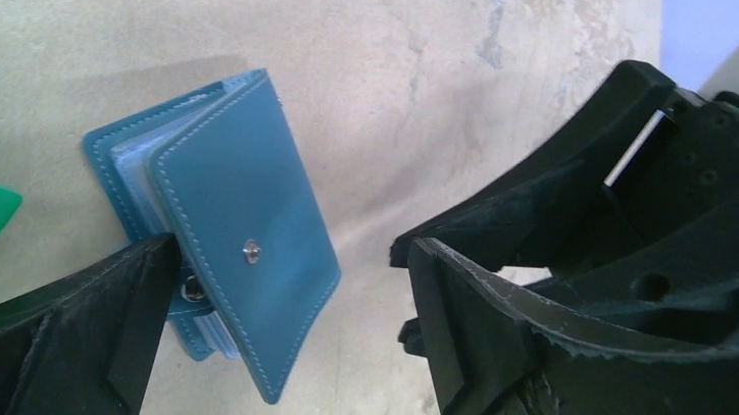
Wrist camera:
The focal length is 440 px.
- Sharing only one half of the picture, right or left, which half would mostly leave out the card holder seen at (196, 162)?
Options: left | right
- right
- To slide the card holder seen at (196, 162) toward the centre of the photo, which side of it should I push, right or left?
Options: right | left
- left
